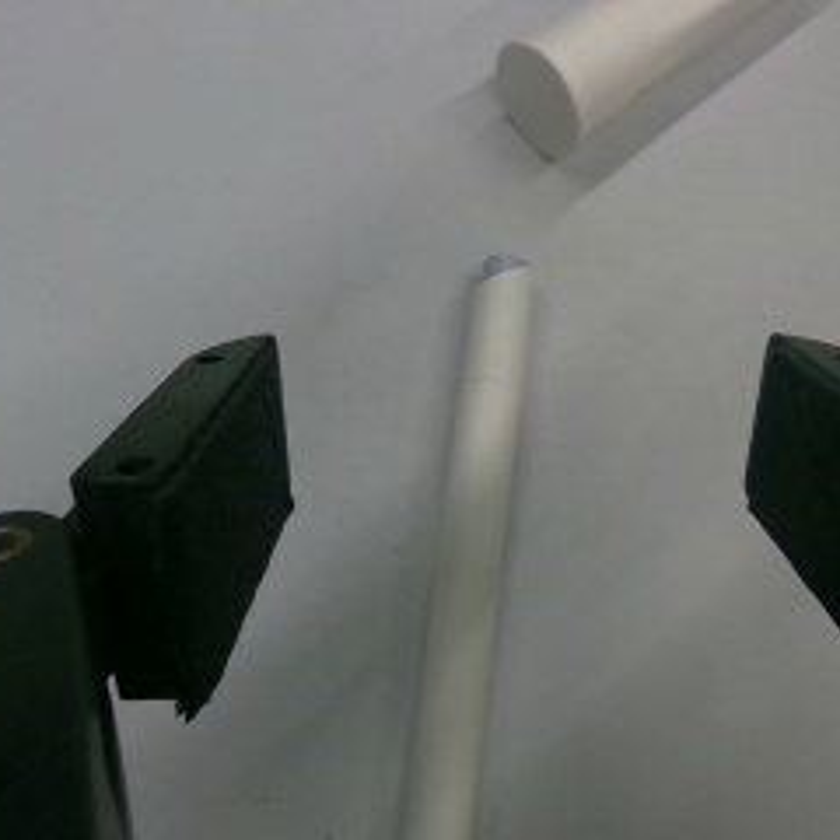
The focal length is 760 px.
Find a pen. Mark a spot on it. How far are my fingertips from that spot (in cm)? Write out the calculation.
Where the fingertips would meet: at (536, 434), depth ≈ 11.2 cm
Pen: at (474, 579), depth ≈ 14.8 cm
Forward = object depth - fingertip depth = 14.8 - 11.2 = 3.6 cm
Right of the fingertips ≈ -0.9 cm
Down from the fingertips ≈ 2.9 cm
Total distance = √(forward² + right² + down²) = √(3.6² + (-0.9)² + 2.9²) = 4.7 cm
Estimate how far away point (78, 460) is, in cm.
15.7
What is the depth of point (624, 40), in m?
0.161
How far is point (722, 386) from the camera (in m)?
0.169
